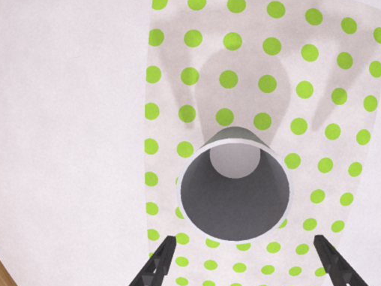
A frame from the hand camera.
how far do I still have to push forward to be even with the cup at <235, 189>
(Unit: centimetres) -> 8.1 centimetres
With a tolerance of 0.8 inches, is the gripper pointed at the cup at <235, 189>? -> Yes
